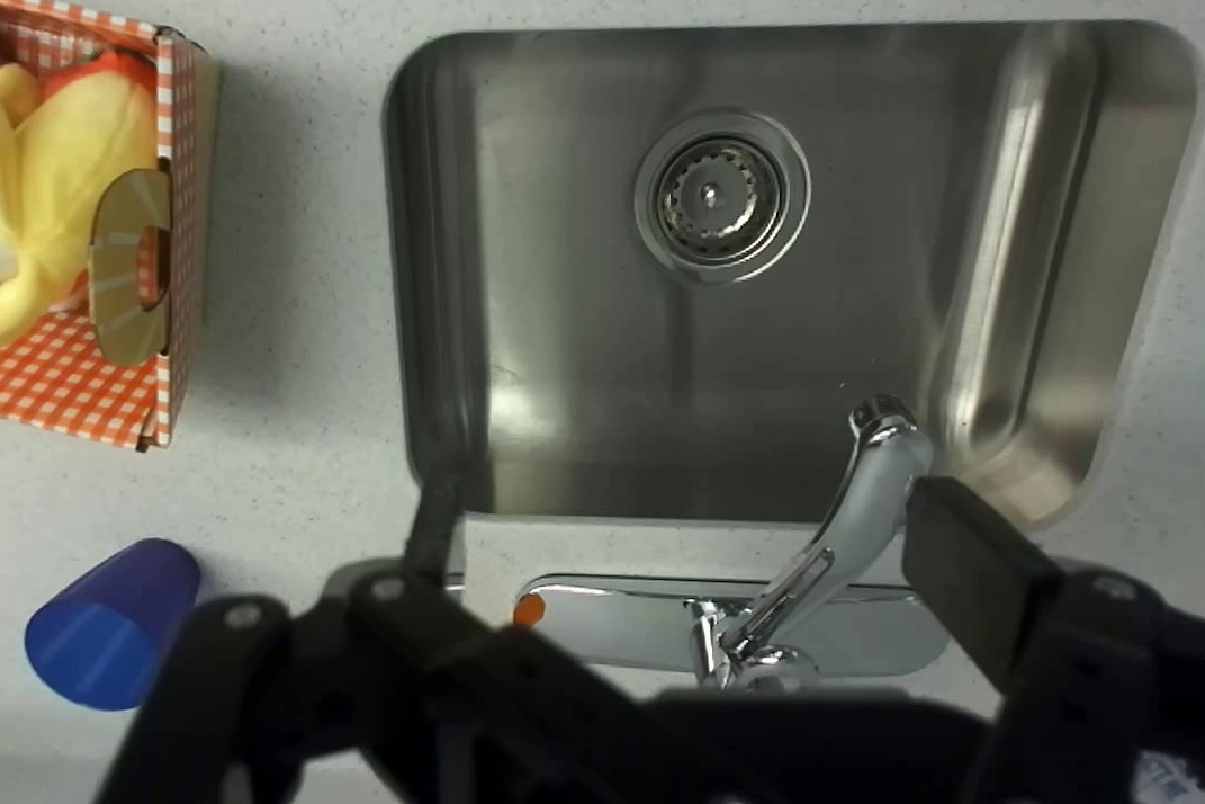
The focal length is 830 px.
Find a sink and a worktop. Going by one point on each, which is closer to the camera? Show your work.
Sink: pixel (576, 365), depth ≈ 61.8 cm
Worktop: pixel (306, 466), depth ≈ 49.2 cm
Comparison: 49.2 < 61.8
Closer to the camera: worktop
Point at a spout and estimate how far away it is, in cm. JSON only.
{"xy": [863, 494], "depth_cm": 30.8}
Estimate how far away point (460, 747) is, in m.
0.097
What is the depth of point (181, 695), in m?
0.094
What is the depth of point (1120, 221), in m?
0.452
